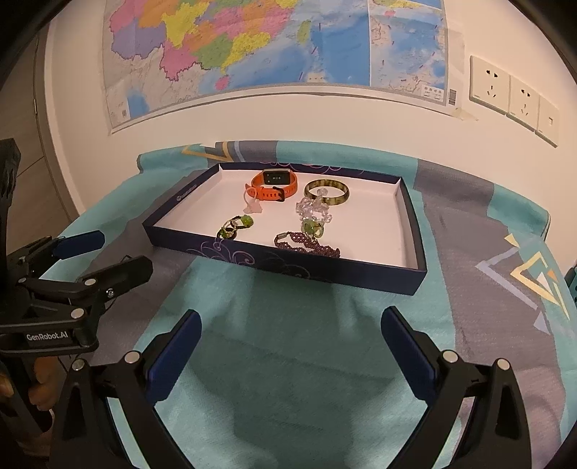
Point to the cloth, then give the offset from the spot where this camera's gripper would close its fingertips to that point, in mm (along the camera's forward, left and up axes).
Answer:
(307, 379), offset (-2, -10, -49)

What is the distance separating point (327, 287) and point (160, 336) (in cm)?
13.7

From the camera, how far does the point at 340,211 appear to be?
26.4 centimetres

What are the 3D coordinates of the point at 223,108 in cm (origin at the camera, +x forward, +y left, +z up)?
(37.1, 13.6, 28.8)

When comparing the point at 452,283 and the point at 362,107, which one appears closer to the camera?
the point at 452,283

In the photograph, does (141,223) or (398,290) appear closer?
(398,290)

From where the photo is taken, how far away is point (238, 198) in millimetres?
303

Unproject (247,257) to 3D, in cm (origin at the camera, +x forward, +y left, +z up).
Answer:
(19.5, 3.7, -0.7)

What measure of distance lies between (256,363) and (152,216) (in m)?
0.21

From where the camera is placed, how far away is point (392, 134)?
31.1 centimetres

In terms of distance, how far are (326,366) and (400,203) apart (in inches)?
8.97

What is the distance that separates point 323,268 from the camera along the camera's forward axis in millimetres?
177

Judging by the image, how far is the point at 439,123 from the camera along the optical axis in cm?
26.4

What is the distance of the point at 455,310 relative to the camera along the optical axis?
0.15 metres

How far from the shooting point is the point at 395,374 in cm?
12.1

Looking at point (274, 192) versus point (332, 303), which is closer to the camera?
point (332, 303)

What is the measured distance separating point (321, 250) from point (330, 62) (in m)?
0.32

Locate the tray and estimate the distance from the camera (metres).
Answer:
(289, 263), 0.184 metres

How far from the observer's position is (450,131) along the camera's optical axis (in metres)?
0.26
